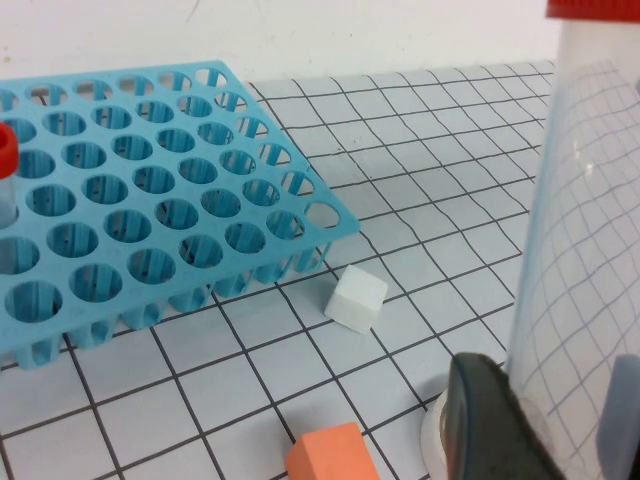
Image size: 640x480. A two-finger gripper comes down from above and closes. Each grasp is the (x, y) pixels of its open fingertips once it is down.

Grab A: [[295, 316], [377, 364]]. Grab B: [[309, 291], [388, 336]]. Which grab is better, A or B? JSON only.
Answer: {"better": "B", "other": "misses"}

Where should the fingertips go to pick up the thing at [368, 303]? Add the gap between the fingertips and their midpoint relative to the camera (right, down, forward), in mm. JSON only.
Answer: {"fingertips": [[317, 287], [387, 323]], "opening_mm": 58, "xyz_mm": [22, 45, 449]}

